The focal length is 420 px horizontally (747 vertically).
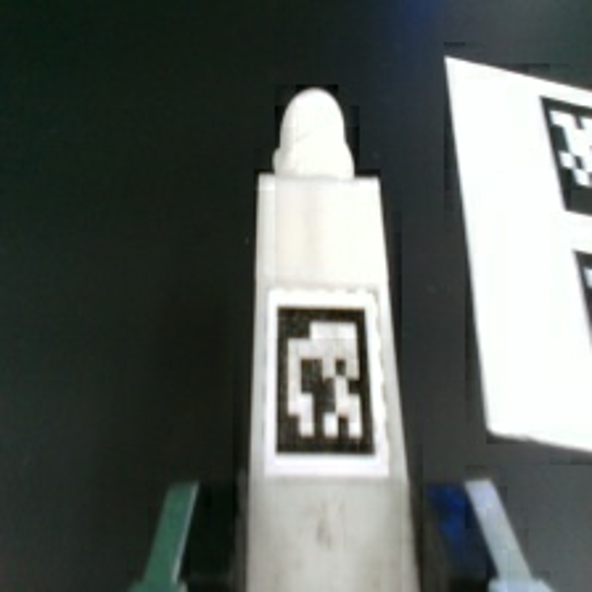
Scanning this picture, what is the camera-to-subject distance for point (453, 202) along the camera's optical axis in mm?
198

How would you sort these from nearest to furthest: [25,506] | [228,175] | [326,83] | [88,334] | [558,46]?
[25,506] < [88,334] < [228,175] < [326,83] < [558,46]

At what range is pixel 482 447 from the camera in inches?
6.29

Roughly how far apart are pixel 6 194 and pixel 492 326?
20.5cm

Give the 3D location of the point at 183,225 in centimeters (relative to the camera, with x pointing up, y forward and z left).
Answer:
(1.6, 17.6, 4.9)

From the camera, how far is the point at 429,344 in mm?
171

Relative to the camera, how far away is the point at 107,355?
15.5cm

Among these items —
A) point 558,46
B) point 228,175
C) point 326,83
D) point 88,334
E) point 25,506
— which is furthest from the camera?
point 558,46

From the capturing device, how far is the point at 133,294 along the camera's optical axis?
0.16 meters

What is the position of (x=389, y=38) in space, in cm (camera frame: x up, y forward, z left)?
(8.0, 23.5, -5.0)

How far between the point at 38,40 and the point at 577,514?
0.26 m

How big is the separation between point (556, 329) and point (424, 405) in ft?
0.22

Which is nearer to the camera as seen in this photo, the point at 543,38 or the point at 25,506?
the point at 25,506

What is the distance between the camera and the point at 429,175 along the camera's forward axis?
7.94 inches

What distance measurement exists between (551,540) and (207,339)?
13.4 cm

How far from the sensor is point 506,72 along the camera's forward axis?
23.6 centimetres

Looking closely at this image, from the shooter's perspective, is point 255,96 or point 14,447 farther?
point 255,96

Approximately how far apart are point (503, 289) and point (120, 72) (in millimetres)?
186

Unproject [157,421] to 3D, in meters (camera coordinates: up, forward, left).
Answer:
(-0.026, 0.149, 0.051)

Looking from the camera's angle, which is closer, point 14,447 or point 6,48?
point 14,447

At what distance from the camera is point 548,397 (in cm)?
17.1

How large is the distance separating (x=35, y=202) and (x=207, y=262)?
0.07m

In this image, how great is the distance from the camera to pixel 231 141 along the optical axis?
195 mm
